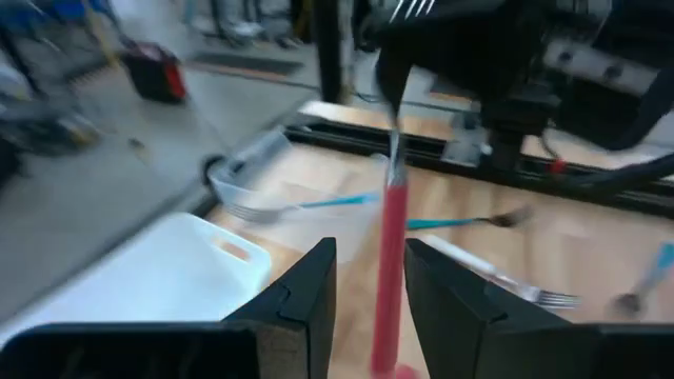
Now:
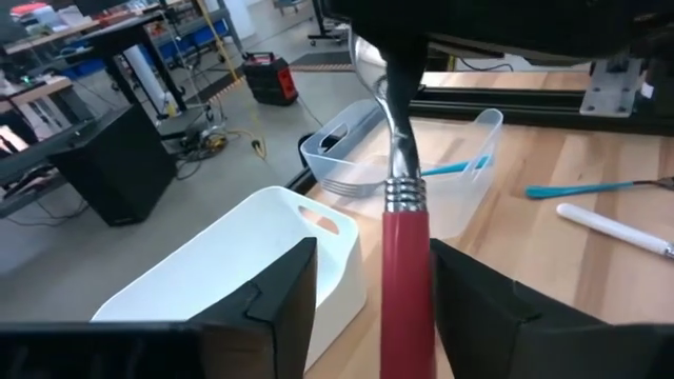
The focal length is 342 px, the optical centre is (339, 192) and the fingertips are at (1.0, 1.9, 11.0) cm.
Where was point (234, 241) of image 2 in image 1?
[142, 271]
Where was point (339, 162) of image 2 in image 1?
[248, 190]
